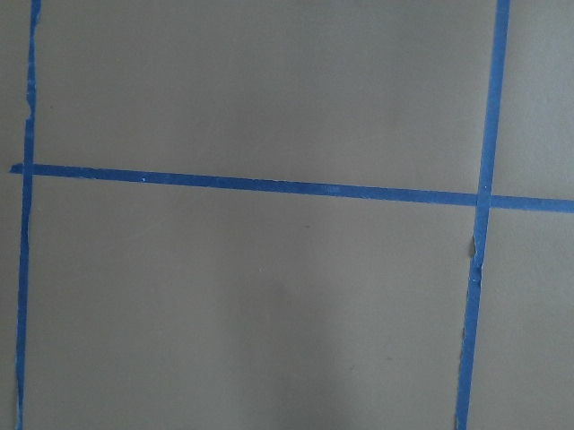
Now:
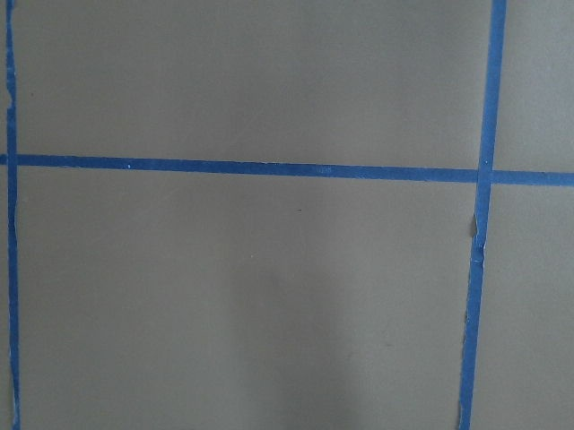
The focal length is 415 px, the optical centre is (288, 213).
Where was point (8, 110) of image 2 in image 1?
[27, 121]
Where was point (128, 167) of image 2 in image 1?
[143, 180]
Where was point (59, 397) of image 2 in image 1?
[63, 404]
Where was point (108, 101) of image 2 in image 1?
[125, 117]
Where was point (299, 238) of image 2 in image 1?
[306, 254]
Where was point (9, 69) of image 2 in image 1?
[30, 82]
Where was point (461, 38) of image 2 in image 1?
[464, 70]
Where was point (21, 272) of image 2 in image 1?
[32, 279]
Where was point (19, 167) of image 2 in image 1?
[34, 177]
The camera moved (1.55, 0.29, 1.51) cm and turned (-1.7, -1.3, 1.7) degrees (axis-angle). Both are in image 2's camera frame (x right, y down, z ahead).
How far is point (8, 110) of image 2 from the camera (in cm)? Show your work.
In image 1: (27, 121)
Lens distortion: small
Without the rotation = (27, 121) rotated by (1.7, 1.3, -1.7) degrees = (36, 117)
Shift in x = 36 - 8 = 28 px
Pixels from centre = 36 - 288 = -252 px
Depth = (focal length * move right - pixels from centre * move ahead) / shift = (415 * 1.55 - (-252) * 1.51) / 28 = (643.25 - (-380.52)) / 28 = 1023.77 / 28 = 36.6 cm
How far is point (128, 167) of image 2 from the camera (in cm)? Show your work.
In image 1: (143, 180)
Lens distortion: small
Without the rotation = (143, 180) rotated by (1.7, 1.3, -1.7) degrees = (152, 172)
Shift in x = 152 - 128 = 24 px
Pixels from centre = 152 - 288 = -136 px
Depth = (focal length * move right - pixels from centre * move ahead) / shift = (415 * 1.55 - (-136) * 1.51) / 24 = (643.25 - (-205.36)) / 24 = 848.61 / 24 = 35.4 cm
